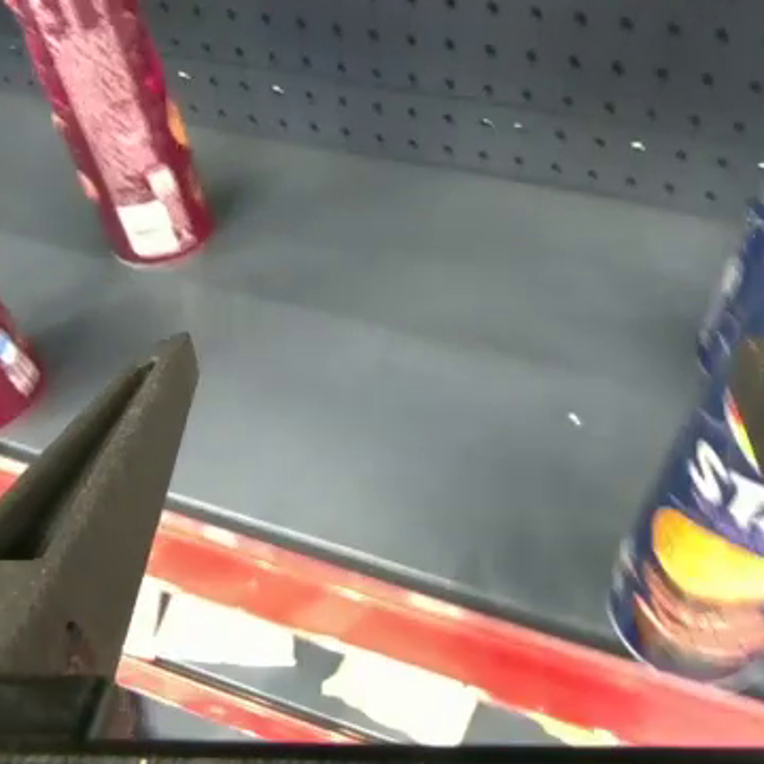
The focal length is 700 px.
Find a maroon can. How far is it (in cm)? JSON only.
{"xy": [94, 54], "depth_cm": 31.5}
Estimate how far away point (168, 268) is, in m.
0.420
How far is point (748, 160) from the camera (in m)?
0.415
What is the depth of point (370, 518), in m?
0.308
